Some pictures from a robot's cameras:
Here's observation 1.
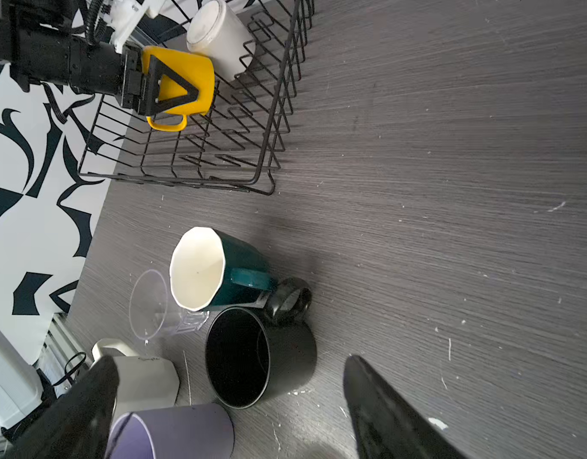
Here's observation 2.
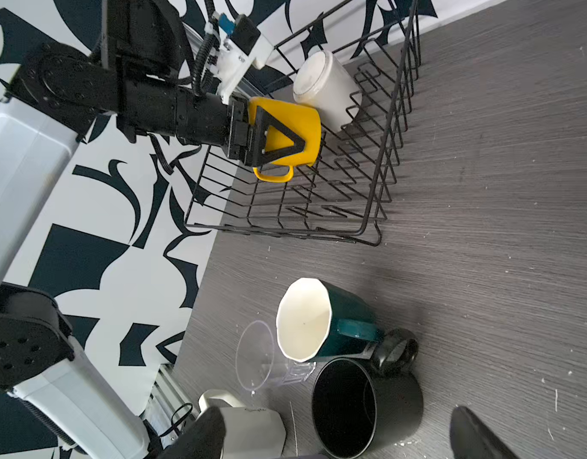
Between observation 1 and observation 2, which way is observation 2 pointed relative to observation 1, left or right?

Left.

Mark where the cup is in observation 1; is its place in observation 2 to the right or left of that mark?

Right.

